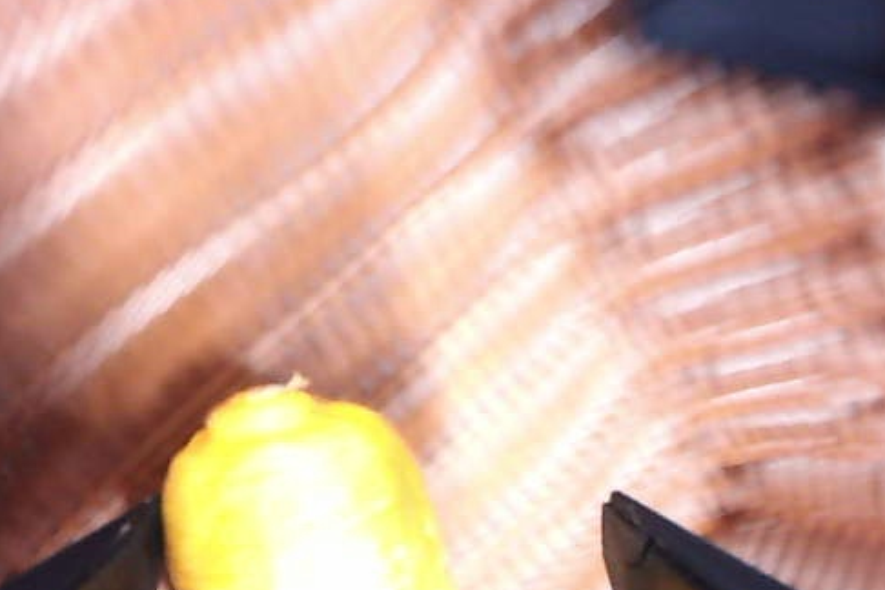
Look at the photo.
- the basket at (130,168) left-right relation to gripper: left
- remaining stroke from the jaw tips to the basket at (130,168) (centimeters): 3.5
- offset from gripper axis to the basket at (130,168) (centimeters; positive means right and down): (-4.5, -5.1)
